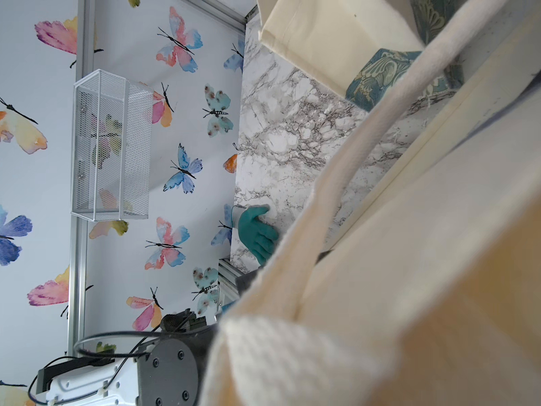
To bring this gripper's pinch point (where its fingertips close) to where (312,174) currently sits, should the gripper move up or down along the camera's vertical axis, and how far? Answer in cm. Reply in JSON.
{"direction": "up", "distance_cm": 10.6}

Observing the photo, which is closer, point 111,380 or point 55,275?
point 111,380

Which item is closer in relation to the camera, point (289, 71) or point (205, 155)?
point (289, 71)

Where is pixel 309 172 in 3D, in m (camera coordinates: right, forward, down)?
(0.081, 0.481, -0.061)

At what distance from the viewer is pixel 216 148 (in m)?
0.74

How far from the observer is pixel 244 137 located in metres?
0.68

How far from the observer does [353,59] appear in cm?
22.4

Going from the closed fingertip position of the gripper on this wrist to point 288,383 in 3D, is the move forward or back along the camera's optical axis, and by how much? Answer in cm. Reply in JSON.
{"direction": "back", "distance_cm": 2.5}

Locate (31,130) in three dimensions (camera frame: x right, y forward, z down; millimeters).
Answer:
(-521, 477, -147)

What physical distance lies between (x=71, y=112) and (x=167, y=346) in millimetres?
587

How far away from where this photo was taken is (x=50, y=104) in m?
0.49

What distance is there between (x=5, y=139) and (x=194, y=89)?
43.9cm

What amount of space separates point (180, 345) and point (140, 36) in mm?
697

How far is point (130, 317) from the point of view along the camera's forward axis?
630 mm

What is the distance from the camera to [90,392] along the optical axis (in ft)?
0.86

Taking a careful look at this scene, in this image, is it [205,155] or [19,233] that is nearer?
[19,233]

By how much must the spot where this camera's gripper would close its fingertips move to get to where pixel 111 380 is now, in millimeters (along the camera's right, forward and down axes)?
(-186, 166, 144)

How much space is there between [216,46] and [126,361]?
765 mm

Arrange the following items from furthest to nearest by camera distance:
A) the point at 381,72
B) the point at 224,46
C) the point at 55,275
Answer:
1. the point at 224,46
2. the point at 55,275
3. the point at 381,72

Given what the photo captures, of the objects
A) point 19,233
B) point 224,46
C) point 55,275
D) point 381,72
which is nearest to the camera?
point 381,72

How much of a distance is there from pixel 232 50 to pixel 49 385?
2.726ft

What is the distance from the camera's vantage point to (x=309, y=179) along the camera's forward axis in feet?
1.58

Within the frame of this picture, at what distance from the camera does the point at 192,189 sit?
2.325 ft

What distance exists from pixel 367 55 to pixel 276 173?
0.36m

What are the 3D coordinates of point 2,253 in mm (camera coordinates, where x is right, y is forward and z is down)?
(-569, 465, 100)

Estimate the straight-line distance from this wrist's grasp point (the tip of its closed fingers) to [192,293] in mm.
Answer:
730

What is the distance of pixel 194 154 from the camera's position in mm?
702
